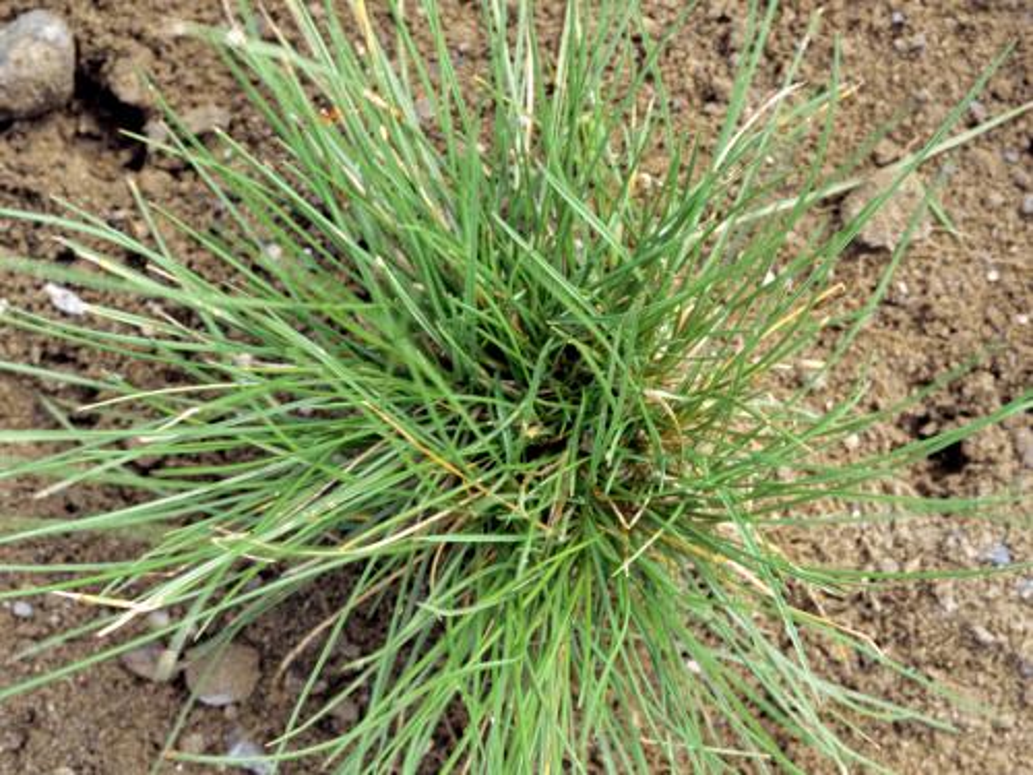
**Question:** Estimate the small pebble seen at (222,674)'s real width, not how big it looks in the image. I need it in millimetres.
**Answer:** Approximately 24 millimetres.

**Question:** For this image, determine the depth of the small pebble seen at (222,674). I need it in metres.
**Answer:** Roughly 0.527 metres.

